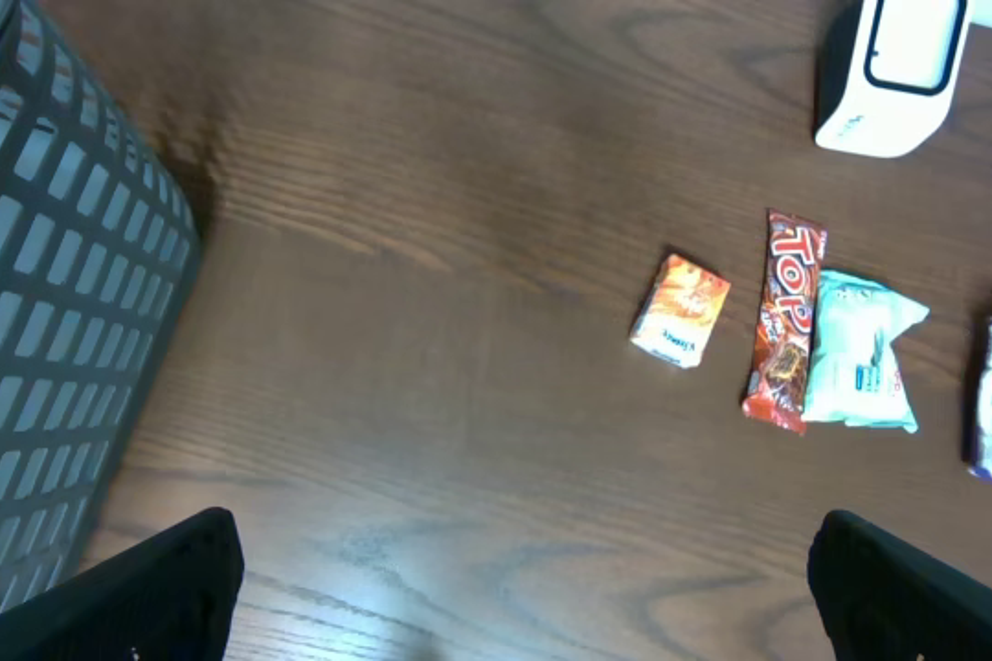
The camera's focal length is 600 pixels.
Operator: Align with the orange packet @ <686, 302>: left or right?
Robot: Right.
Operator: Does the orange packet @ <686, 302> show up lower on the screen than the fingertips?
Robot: No.
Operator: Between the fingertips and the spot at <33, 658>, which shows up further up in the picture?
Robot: The fingertips.
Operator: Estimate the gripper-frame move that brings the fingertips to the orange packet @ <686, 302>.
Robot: Right by 4.9 inches / down by 4.3 inches / forward by 13.8 inches.
